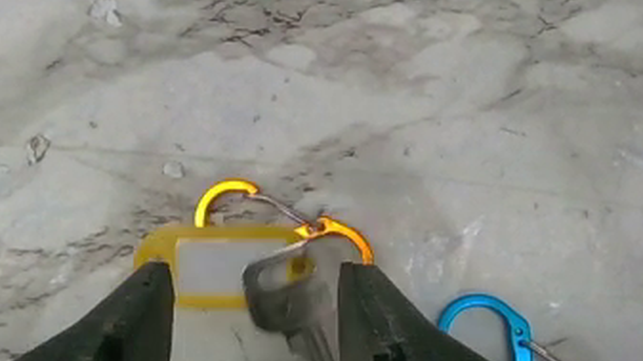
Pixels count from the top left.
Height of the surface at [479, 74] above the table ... 0 centimetres
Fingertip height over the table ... 6 centimetres
